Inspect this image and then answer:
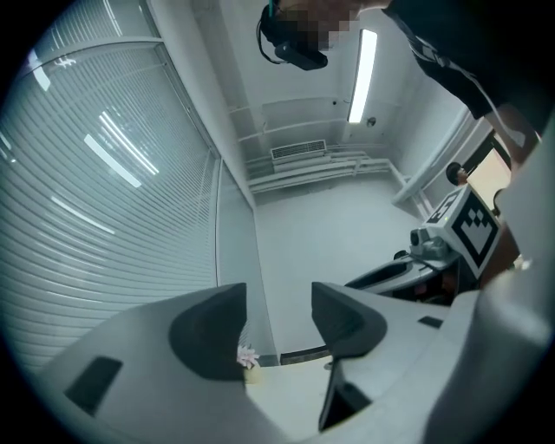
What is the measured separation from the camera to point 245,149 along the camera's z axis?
2.326 meters

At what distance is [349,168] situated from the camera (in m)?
2.278

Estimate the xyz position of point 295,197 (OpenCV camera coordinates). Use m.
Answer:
(0.333, -0.459, 2.516)

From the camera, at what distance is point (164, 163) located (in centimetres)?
46.6

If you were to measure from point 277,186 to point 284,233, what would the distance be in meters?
0.895

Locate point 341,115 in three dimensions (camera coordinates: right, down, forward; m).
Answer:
(1.160, -1.939, 1.887)

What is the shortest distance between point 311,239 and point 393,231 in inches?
62.85

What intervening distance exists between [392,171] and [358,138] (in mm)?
996

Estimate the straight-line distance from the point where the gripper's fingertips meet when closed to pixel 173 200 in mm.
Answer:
656

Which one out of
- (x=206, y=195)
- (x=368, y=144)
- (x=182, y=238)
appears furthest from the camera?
(x=368, y=144)

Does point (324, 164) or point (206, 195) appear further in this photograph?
point (324, 164)

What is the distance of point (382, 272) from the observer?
0.509ft

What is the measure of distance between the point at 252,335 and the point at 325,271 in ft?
4.186

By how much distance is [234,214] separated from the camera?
132.2 cm

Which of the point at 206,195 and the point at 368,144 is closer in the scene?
the point at 206,195

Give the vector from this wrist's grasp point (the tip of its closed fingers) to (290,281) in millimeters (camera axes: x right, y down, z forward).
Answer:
(170, 798, 1617)

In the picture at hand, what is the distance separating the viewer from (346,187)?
254.4cm

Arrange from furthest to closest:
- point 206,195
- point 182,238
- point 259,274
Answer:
point 259,274 → point 206,195 → point 182,238

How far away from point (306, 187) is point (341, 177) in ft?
2.906

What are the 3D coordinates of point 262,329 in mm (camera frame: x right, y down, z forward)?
(-167, 1153, 1135)

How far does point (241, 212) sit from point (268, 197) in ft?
3.548

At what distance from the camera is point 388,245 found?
1.850 metres

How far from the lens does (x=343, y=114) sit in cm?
185.8

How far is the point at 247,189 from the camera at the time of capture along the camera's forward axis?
215.2 cm

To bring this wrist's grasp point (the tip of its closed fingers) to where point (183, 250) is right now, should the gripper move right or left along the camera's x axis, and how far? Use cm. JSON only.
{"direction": "left", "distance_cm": 44.4}

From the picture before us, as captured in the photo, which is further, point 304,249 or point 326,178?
point 326,178

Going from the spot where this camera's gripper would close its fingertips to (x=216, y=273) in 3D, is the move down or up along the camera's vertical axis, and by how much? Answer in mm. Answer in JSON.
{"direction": "down", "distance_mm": 268}
